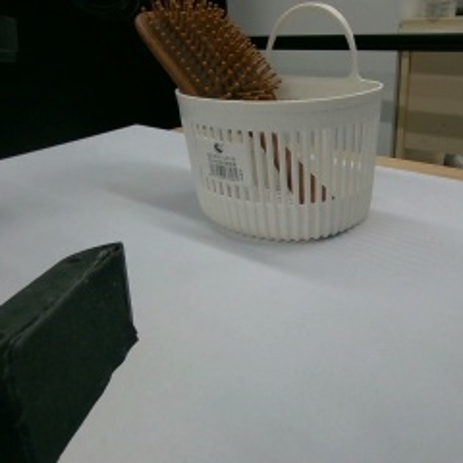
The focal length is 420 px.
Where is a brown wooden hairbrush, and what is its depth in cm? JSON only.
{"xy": [203, 49], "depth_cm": 32.9}
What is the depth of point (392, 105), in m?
1.45
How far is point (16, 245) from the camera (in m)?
0.32
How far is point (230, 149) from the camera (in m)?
0.28
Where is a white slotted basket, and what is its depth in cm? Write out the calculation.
Location: (286, 178)
Edges: (188, 146), (378, 106)
Size in the image = √((378 - 188)² + (146 - 106)²) = 194 px
True size ≈ 14.0 cm
Depth = focal length · true size / size in the image = 420 · 14.0 / 194 = 30.3 cm
